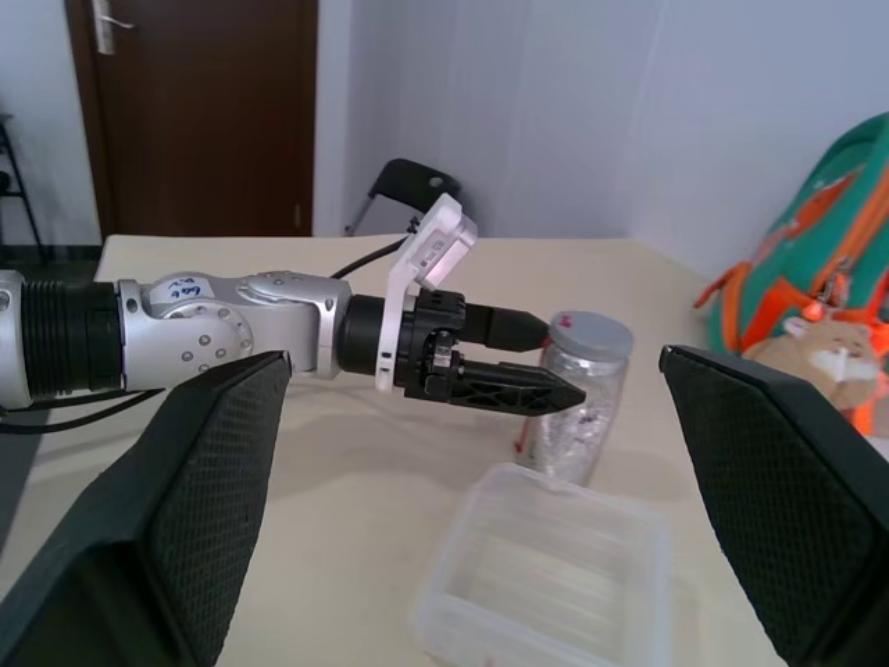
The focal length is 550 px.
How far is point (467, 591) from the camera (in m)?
0.28
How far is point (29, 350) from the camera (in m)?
0.25
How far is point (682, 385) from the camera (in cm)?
9.6
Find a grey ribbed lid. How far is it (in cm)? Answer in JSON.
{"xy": [585, 334], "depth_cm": 32.5}
